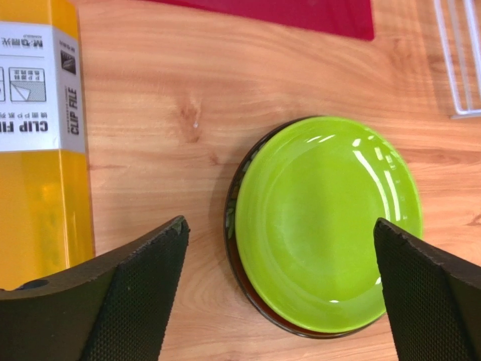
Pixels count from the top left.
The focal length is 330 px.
Query: Under 0.059 metres from my fingertips to the lime green plate located at (325, 226)? Reply YES or NO.
Result: NO
Query: how far in front of the tool tip is the dark red plate located at (232, 233), along the approach
Measure in metres. A rough figure will do. Answer in a sentence.
Result: The dark red plate located at (232, 233) lies ahead of the gripper tips, along the gripper axis, by 0.03 metres.
Query: Would the yellow clip file located at (16, 150) remain out ahead of the end effector after it moves 0.026 metres forward? Reply YES or NO.
Result: YES
